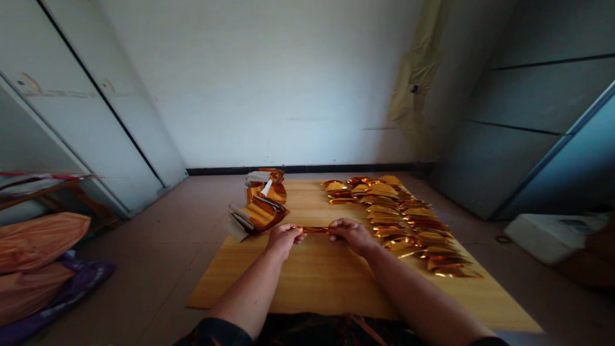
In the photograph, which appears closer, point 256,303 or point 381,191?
point 256,303

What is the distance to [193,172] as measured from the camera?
198.8 centimetres

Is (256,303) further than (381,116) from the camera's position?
No

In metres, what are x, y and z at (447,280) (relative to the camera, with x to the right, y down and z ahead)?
(0.282, 0.289, 0.385)

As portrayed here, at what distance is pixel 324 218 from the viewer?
22.38 inches

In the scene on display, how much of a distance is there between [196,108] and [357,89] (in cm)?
137.2

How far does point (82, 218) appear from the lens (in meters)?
0.91

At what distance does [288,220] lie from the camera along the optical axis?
56.5cm

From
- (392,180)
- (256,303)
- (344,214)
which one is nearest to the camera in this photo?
(256,303)

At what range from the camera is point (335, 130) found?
67.56 inches

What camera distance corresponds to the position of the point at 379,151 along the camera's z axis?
6.288 feet

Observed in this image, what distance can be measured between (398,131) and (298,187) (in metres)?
1.42

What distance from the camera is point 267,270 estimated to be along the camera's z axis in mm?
330

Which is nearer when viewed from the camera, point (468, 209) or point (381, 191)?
point (381, 191)

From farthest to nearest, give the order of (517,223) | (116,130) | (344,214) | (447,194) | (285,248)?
1. (447,194)
2. (116,130)
3. (517,223)
4. (344,214)
5. (285,248)

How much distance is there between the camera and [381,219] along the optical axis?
556 millimetres

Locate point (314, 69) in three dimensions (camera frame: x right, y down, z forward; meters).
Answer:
(0.051, -1.027, 1.416)

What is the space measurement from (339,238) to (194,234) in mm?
1110

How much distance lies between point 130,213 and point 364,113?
85.71 inches

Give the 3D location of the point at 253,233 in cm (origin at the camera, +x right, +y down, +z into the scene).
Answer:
(-14.9, 22.1, 49.4)

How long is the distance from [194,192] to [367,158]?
5.776 ft

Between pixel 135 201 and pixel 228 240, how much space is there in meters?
1.46

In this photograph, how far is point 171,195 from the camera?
5.503 feet
